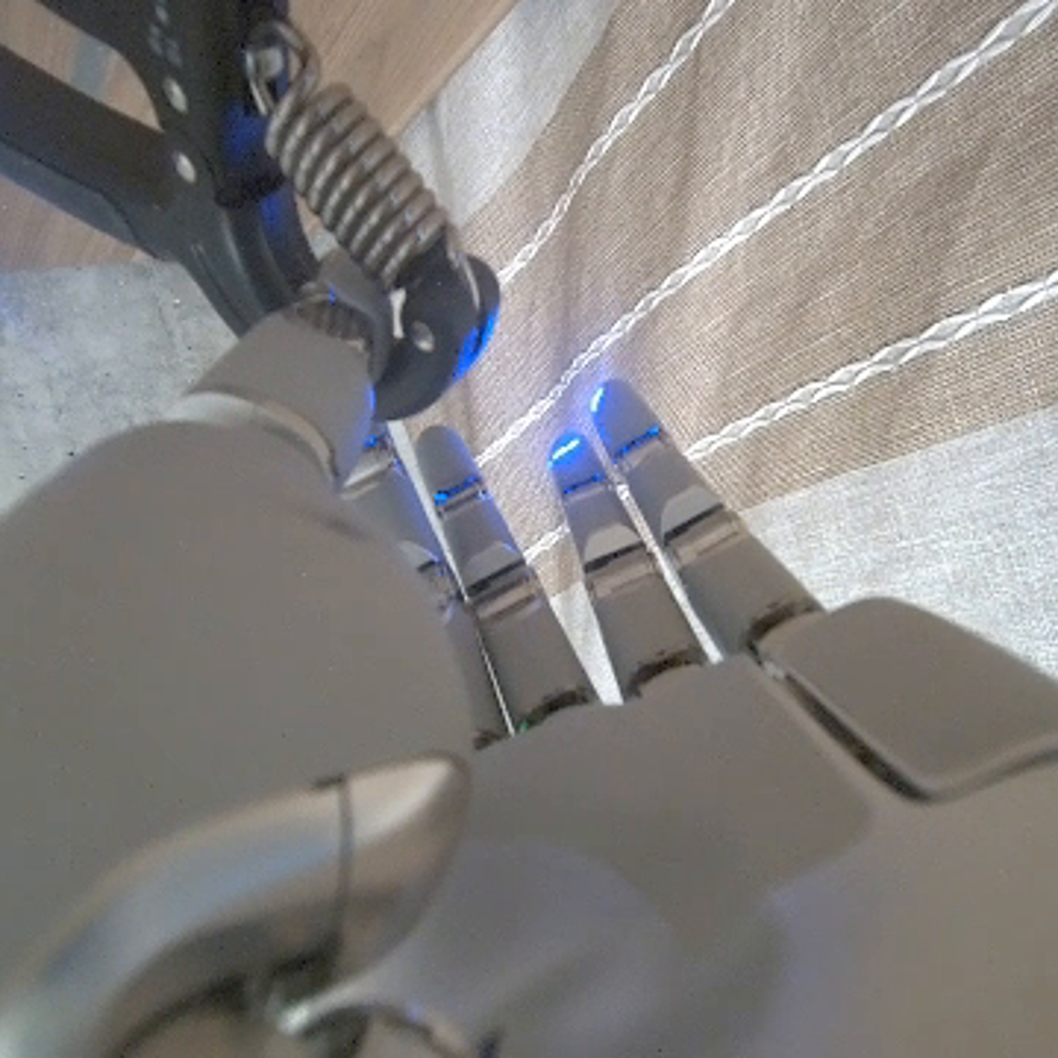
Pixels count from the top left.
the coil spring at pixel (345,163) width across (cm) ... 1.5
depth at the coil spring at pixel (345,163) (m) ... 0.100
